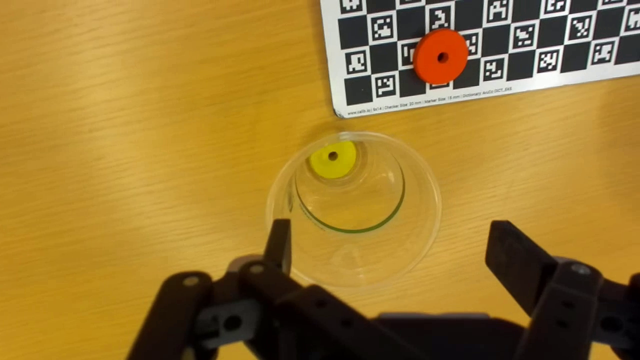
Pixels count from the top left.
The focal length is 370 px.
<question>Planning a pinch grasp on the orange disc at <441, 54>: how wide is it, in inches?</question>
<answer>Probably around 1.5 inches.</answer>
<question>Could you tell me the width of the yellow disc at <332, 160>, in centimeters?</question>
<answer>3.6 centimeters, roughly.</answer>
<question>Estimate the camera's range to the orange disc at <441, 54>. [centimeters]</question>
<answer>Around 26.0 centimeters.</answer>
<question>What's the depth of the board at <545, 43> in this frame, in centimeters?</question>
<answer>26.4 centimeters from the camera.</answer>
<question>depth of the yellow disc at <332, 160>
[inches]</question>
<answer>Depth: 11.3 inches.</answer>
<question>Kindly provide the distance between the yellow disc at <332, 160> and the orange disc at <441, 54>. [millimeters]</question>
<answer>Best guess: 110 millimeters.</answer>
